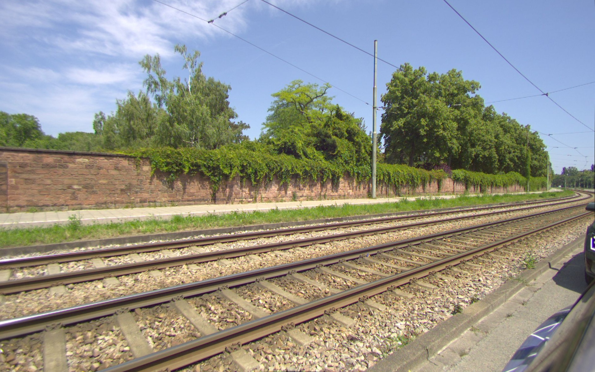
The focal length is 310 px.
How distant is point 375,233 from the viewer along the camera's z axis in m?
9.32

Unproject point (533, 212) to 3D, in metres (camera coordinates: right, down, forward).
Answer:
(13.26, 1.60, 16.99)

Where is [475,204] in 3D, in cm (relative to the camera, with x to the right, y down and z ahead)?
(1197, 140, 2025)

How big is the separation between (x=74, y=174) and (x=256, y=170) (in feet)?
25.7

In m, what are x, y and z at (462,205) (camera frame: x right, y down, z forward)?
(10.35, 1.39, 18.87)

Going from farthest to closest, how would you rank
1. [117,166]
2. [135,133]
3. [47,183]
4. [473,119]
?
1. [473,119]
2. [135,133]
3. [117,166]
4. [47,183]

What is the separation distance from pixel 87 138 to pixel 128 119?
44.5 m

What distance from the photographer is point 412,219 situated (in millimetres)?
13229

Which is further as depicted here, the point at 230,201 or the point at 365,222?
the point at 230,201

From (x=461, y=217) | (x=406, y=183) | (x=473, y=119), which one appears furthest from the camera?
(x=473, y=119)

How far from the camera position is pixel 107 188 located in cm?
1199

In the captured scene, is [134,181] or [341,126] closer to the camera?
[134,181]

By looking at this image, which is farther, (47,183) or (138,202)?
(138,202)

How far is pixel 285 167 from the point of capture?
1734 centimetres

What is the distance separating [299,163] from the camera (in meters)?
18.2

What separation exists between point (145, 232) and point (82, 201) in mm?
5818

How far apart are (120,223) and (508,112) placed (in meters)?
72.1

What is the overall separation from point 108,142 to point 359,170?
160 feet

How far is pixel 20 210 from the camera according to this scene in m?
10.4

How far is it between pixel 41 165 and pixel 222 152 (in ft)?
23.1

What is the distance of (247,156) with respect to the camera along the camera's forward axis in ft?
52.0

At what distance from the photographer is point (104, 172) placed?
1193 centimetres

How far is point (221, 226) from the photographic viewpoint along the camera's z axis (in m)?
8.83
